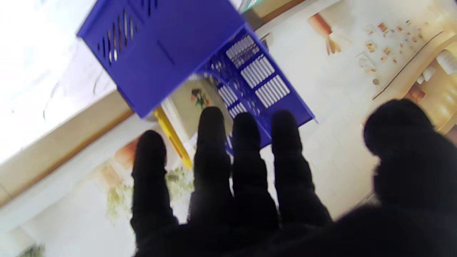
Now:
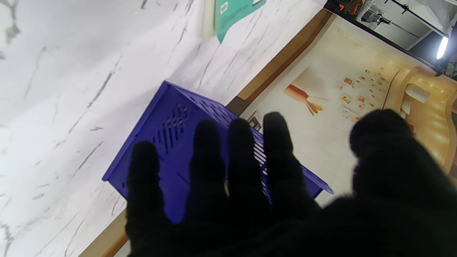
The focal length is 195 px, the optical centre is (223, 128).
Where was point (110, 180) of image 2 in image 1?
[85, 39]
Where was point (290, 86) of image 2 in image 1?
[316, 15]
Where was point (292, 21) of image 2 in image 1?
out of view
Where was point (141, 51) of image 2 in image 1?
out of view
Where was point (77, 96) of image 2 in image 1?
out of view
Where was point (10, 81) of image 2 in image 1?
out of view
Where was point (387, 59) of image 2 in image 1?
[437, 14]
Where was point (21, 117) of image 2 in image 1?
out of view
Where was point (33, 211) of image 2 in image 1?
out of view
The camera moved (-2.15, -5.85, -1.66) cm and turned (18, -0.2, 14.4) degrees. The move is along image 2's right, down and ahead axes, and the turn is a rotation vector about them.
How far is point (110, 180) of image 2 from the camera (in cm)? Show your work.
Match in image 1: (85, 39)
Lens distortion: small
Without the rotation = (85, 39) rotated by (-18, 0.2, -14.4) degrees = (85, 139)
Parallax in y = 139 - 180 = -41 px
Pixels from centre = 139 - 128 = 11 px
Depth = (focal length * move down - pixels from centre * move ahead) / parallax = (195 * (-5.85) - 11 * (-1.66)) / (-41) = (-1140.75 - (-18.26)) / (-41) = -1122.49 / (-41) = 27.4 cm
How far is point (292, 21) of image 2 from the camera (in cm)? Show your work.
Match in image 1: out of view, so can't triangulate
Depth by eye ≈ 56.3 cm
